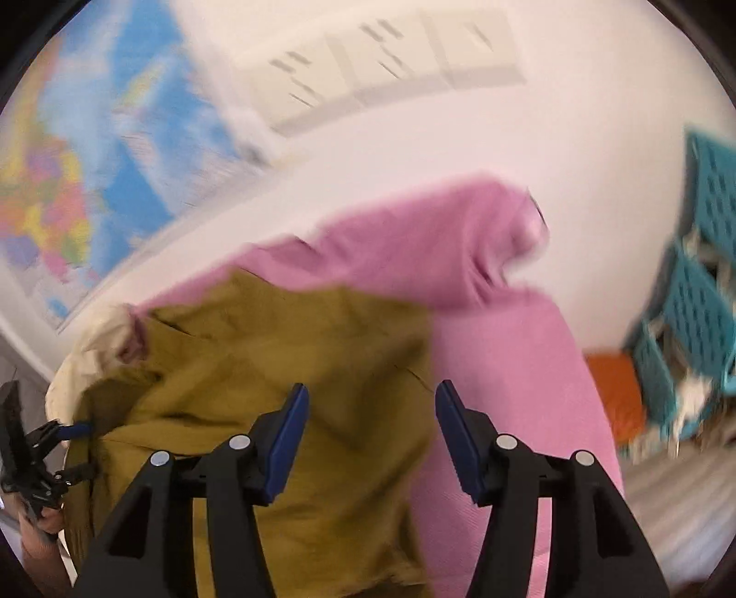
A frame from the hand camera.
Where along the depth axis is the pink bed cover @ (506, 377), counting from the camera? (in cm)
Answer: 19.3
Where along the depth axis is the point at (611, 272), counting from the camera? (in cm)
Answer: 31.2
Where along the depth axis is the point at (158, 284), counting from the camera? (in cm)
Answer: 35.5
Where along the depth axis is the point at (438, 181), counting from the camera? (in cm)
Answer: 25.1
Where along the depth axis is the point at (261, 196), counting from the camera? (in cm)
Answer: 26.6
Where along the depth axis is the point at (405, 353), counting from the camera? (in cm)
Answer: 20.0
